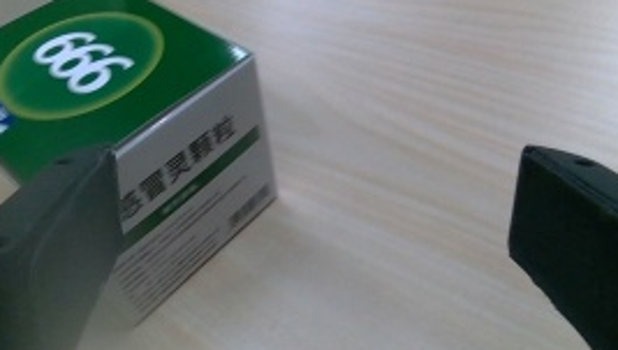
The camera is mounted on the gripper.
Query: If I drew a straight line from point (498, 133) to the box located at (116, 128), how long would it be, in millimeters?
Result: About 161 millimetres
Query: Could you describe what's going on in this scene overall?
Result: A pale wood-grain surface fills most of the view, with a printed green and white carton resting on it. Two dark gripper fingers reach in from the left and right edges, and the surface between them is mostly clear.
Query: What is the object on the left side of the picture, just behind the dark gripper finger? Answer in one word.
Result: Box
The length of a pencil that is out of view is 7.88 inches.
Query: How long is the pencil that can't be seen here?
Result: The pencil is 7.88 inches long.
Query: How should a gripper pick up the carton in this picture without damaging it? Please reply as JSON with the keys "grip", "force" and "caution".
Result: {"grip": "hold it by two opposite upright sides", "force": "gentle", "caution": "thin cardboard can dent or crush if squeezed too hard"}
